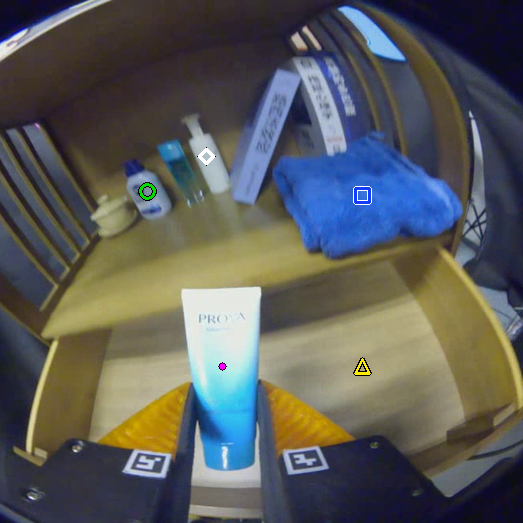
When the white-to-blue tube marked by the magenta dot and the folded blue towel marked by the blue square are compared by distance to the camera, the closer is the white-to-blue tube.
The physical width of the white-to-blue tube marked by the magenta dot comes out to 3.4 centimetres.
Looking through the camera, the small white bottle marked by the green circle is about 42.2 centimetres away.
